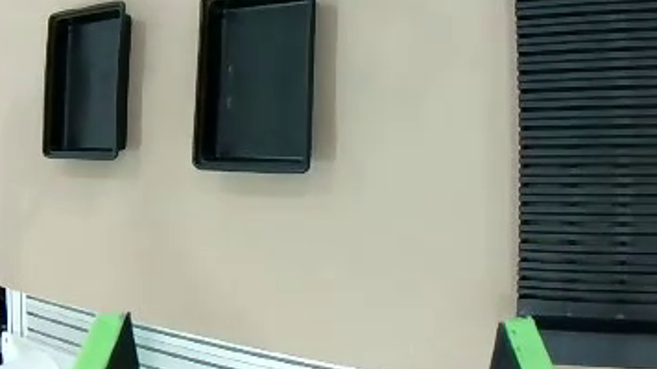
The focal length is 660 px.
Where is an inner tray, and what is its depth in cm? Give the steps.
Pixel: (85, 126)
Edges: (84, 157), (89, 7)
Span in the image = √((89 - 84)² + (157 - 7)²) = 150 px
Real span ≈ 18.8 cm
Distance = focal length · real span / span in the image = 660 · 18.8 / 150 = 82.7 cm
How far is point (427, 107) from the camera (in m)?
0.602
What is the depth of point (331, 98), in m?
0.651
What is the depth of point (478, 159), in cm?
57.8
